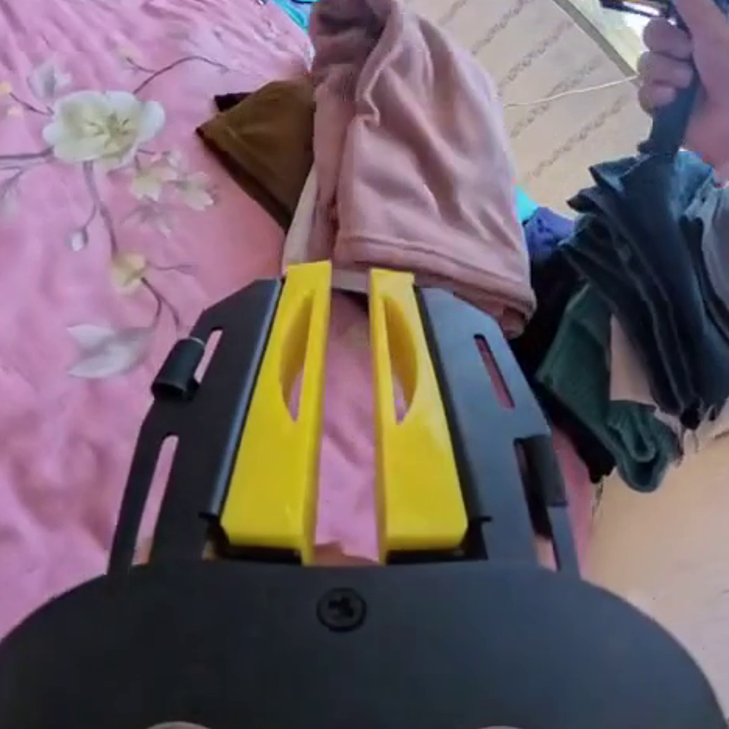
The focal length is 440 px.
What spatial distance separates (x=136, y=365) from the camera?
219 mm

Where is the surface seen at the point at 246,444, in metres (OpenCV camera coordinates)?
(-0.021, 0.015, 0.077)

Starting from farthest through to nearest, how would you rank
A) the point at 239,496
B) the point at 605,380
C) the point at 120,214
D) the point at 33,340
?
the point at 605,380, the point at 120,214, the point at 33,340, the point at 239,496

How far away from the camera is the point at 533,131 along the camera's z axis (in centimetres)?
98.9

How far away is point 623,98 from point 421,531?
1.22 m

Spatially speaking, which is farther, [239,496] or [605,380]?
[605,380]

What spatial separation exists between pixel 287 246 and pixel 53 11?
320 millimetres

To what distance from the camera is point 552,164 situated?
100.8cm

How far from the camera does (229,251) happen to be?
11.28 inches

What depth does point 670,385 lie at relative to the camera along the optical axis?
13.00 inches

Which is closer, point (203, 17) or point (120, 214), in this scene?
point (120, 214)

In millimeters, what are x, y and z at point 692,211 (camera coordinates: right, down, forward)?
(265, -108, 279)

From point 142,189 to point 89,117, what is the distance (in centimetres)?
7.1

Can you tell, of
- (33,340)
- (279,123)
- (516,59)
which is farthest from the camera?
(516,59)

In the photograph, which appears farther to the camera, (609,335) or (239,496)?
(609,335)

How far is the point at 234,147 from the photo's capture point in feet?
1.00

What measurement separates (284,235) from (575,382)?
295mm

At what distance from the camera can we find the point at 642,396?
1.145 ft

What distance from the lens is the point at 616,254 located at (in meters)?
0.33

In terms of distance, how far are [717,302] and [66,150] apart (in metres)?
0.50

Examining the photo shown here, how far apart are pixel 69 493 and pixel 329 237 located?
22.8 centimetres

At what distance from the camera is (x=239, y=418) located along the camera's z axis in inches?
3.16

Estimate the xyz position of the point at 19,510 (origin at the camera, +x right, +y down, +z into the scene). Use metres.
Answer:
(-0.152, 0.074, 0.159)
